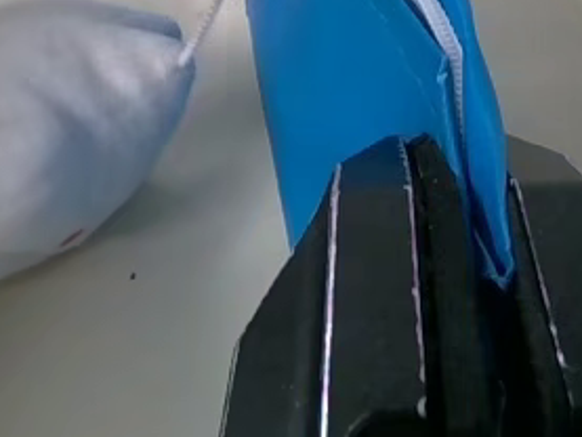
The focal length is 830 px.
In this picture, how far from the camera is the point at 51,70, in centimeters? 15.9
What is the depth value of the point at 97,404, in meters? 0.166
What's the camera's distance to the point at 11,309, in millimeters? 183
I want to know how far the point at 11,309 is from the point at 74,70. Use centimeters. 5.5
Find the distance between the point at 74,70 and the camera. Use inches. 6.3
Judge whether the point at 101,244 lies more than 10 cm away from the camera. Yes.
